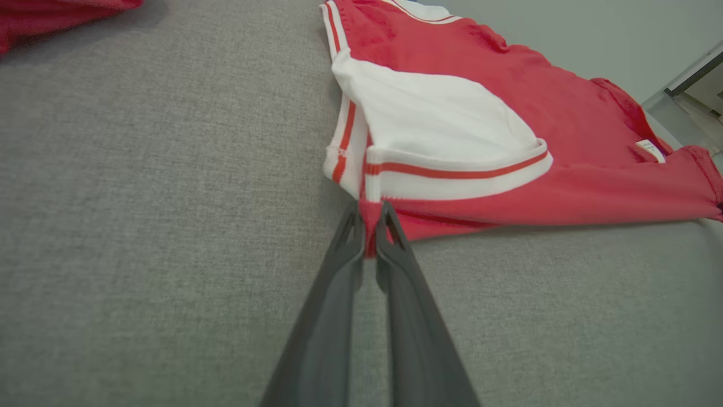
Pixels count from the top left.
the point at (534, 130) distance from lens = 22.0 cm.
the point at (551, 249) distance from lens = 16.4 cm.
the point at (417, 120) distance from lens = 15.4 cm.
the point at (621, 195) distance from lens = 20.6 cm.
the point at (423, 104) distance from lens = 16.5 cm.
